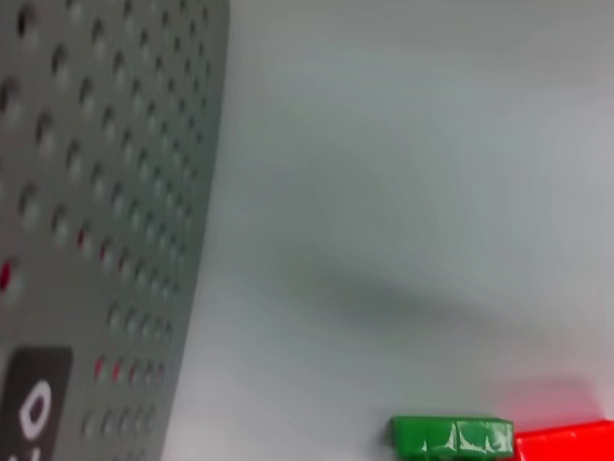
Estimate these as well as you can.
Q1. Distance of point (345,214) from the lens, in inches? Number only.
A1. 8.5

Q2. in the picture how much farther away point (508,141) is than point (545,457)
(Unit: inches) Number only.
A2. 1.4

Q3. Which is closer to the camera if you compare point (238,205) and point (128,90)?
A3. point (128,90)

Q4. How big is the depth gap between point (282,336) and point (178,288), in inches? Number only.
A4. 1.1

